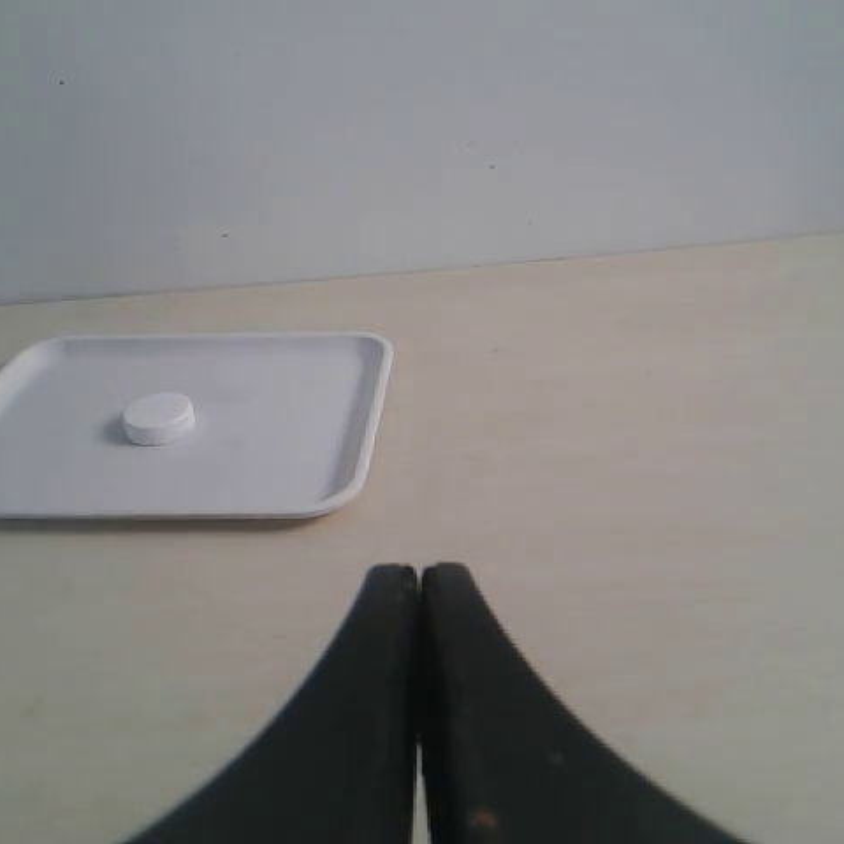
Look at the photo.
**Which of the image's two halves, left or right, should you print if you want the small round white plastic cap at (159, 417) out of the print?**
right

**If this image were split down the middle into two tiles, which tile would lack the small round white plastic cap at (159, 417), right or left?**
right

